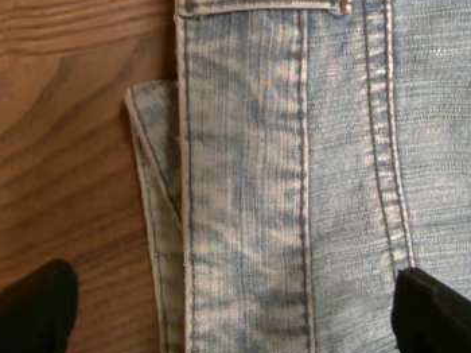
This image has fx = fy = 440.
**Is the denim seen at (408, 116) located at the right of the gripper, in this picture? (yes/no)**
yes

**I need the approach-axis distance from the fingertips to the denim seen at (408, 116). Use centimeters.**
6.2 cm

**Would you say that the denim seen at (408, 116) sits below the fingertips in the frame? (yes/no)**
no

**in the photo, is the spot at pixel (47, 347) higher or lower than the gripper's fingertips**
lower

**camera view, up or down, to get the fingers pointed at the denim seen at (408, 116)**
up

